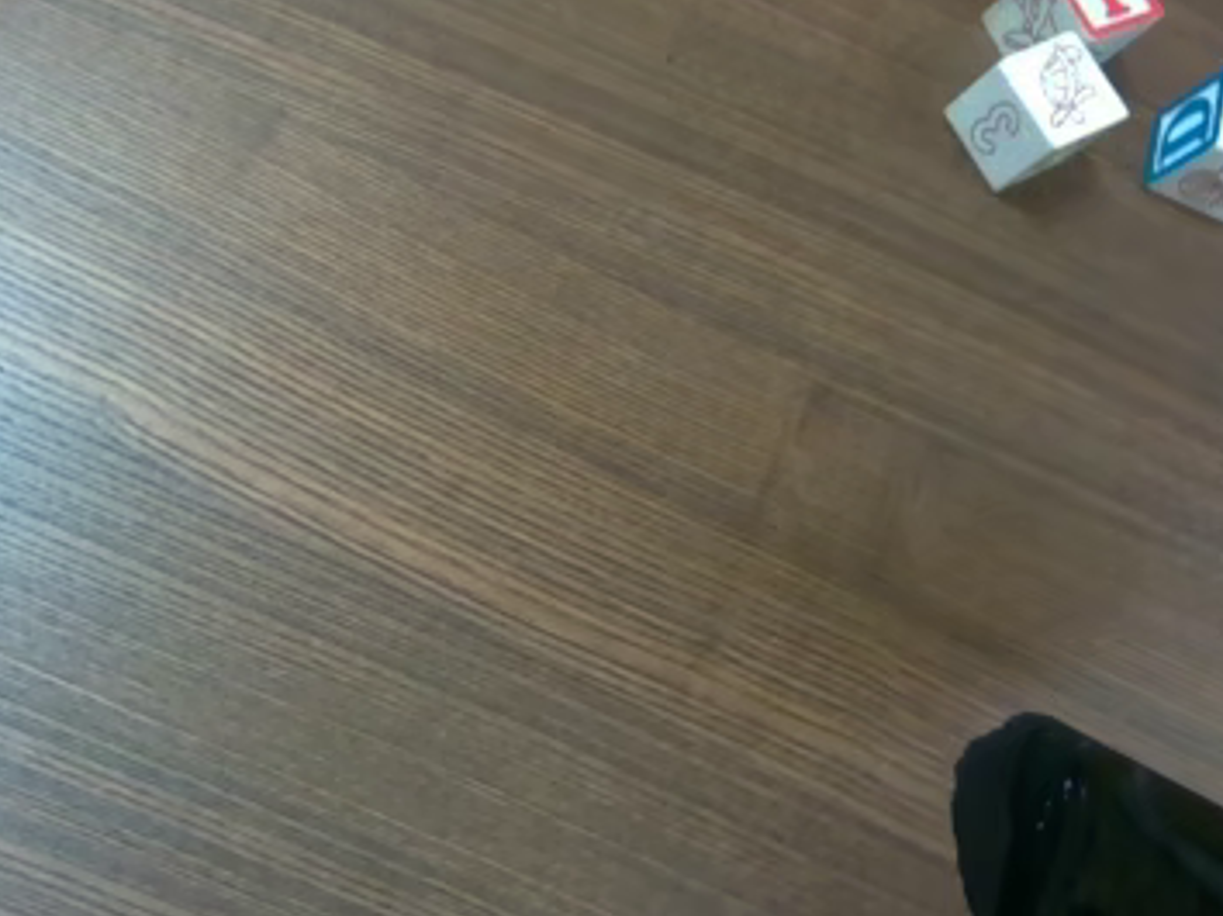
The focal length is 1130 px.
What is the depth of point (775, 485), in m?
0.297
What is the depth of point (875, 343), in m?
0.315
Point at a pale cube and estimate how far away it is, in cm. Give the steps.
Position in the image: (1041, 105)
Edge pixels: (1002, 59), (1066, 158)
Apparent size = √((1066 - 1002)² + (158 - 59)²) = 118 px
Real size ≈ 3.3 cm
Depth = focal length · real size / apparent size = 1130 · 3.3 / 118 = 31.6 cm
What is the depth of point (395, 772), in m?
0.261
